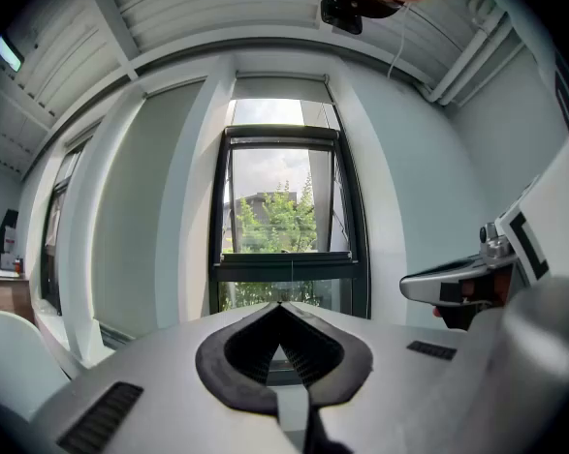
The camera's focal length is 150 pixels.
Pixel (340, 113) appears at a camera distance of 84.0 cm.
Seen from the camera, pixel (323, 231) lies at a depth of 99.3 cm.
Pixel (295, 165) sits 95.1 cm from the camera.
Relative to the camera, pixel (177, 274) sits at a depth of 36.4 cm.
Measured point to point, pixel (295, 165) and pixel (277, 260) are 65.1 cm apart.
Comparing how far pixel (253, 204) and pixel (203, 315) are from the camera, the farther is pixel (253, 204).
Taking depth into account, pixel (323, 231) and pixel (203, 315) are 84.4 cm apart.
